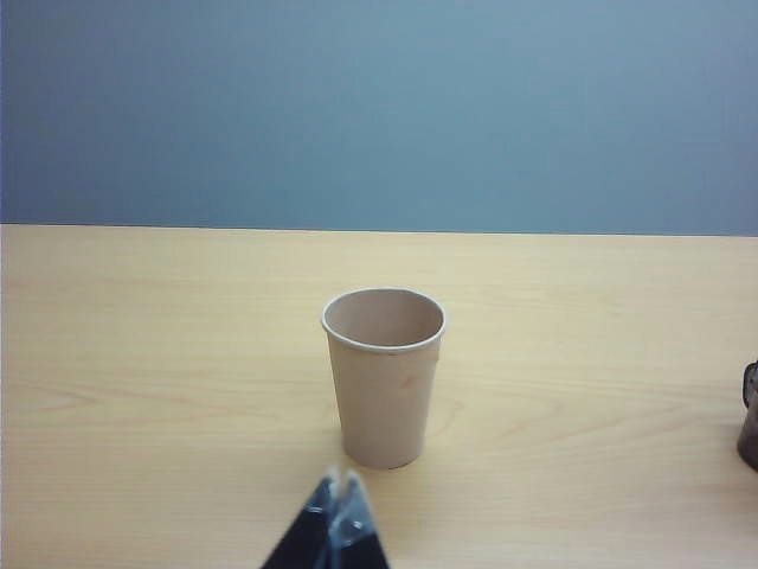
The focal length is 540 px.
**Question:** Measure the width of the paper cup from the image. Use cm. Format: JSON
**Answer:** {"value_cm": 5.7}

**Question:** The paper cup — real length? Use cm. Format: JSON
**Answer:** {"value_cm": 11.1}

